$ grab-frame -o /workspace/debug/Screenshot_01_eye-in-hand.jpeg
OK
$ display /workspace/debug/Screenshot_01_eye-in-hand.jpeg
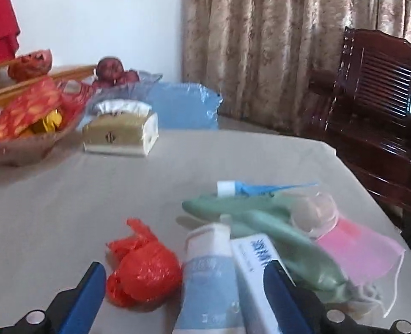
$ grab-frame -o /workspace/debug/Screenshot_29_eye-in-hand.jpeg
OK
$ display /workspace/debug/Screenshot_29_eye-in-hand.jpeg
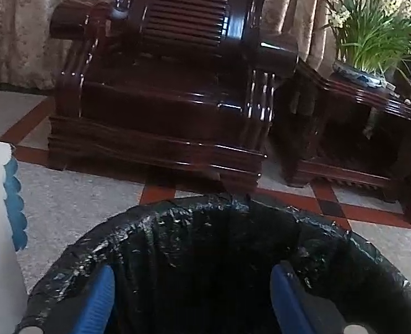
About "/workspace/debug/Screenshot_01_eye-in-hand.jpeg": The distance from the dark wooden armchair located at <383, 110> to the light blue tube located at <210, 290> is 1802 millimetres.
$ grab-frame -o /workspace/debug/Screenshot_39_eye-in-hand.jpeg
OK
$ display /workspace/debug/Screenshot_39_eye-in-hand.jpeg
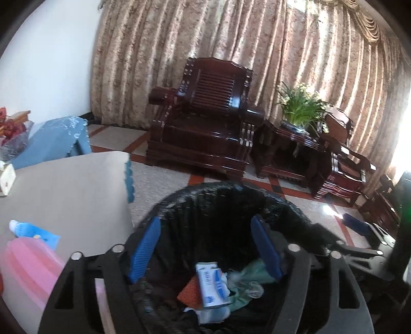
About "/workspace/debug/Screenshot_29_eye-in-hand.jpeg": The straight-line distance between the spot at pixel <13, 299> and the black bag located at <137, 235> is 122 millimetres.
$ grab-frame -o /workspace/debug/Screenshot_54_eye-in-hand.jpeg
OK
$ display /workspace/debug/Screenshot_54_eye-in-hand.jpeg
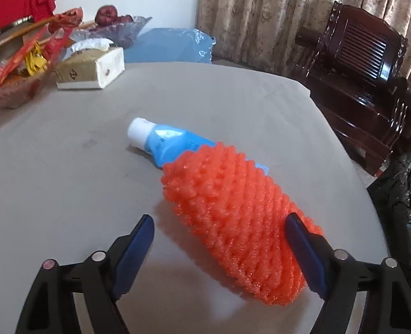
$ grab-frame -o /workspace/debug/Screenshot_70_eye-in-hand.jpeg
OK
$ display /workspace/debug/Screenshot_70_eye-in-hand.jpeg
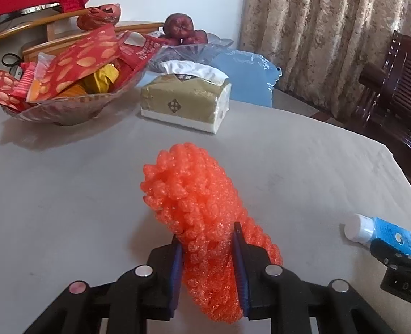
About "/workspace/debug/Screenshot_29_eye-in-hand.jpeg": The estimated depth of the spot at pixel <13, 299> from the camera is 228 millimetres.
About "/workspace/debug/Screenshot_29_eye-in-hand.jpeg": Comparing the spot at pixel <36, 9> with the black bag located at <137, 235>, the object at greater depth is the spot at pixel <36, 9>.
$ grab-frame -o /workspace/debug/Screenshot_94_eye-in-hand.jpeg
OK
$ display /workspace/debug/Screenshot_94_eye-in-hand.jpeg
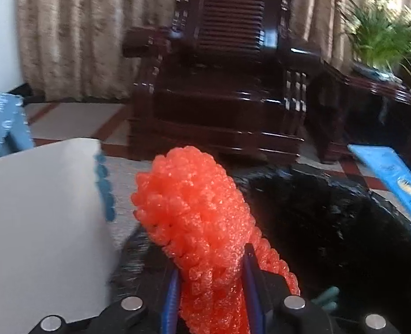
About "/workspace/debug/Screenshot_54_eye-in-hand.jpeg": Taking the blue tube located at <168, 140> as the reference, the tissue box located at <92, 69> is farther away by 77 millimetres.
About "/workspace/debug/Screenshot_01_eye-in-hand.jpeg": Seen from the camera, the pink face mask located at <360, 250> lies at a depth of 186 millimetres.
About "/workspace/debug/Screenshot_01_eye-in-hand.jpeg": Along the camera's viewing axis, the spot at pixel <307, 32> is 1697 millimetres out.
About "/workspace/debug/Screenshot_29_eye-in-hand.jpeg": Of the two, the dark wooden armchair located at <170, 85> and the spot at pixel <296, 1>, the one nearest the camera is the dark wooden armchair located at <170, 85>.
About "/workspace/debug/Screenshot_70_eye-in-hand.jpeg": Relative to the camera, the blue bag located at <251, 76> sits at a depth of 594 millimetres.
